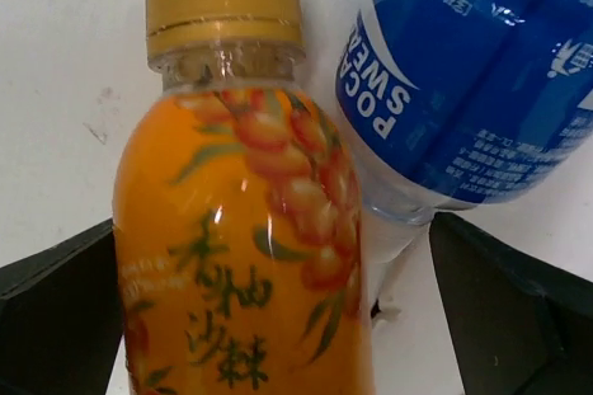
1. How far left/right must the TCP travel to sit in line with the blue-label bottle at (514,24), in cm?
Right 4 centimeters
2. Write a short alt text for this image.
Gripper camera view of two drinks
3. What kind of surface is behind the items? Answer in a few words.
A plain whitish surface
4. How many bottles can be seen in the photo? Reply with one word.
Two
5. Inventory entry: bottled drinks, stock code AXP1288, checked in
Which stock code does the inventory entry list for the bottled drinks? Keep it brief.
AXP1288
